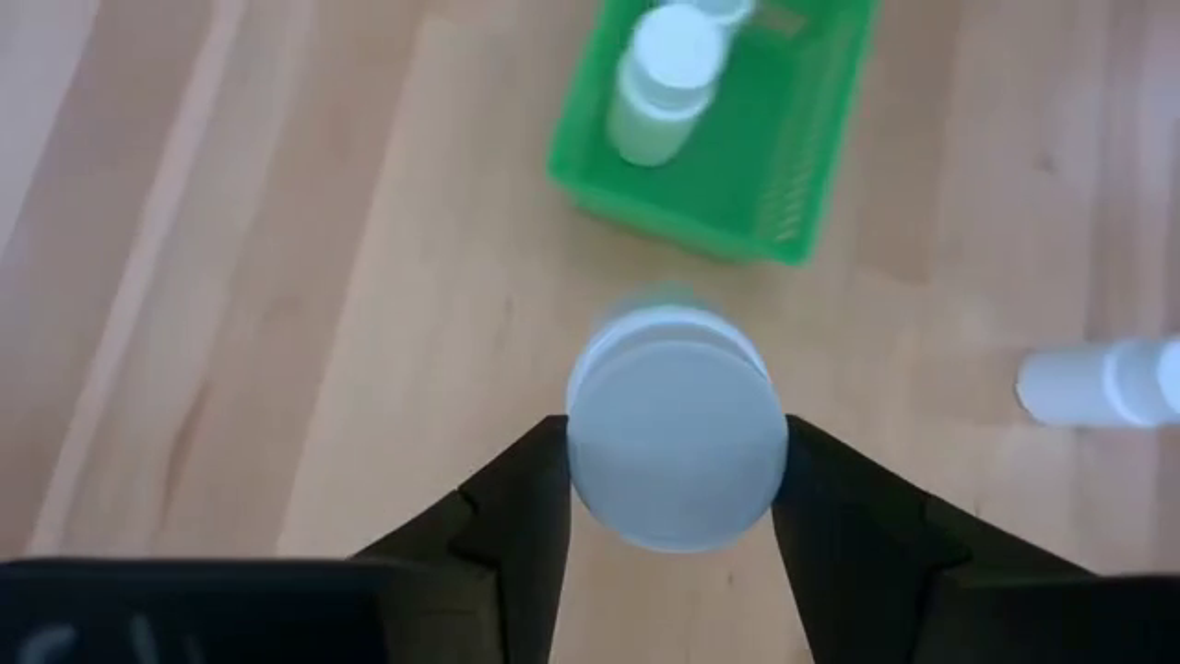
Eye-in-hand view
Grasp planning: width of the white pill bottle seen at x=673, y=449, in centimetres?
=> I'd say 3.3 centimetres.
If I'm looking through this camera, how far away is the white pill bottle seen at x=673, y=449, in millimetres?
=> 91 millimetres, roughly.
